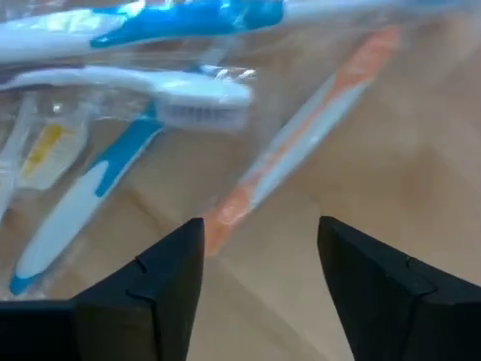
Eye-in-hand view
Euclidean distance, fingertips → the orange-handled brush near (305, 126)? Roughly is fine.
approximately 0.04 m
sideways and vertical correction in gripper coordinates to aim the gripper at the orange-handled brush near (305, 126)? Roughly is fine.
right by 0.01 m and up by 0.03 m
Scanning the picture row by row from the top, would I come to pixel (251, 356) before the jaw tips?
no
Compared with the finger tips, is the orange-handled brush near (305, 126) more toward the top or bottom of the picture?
top
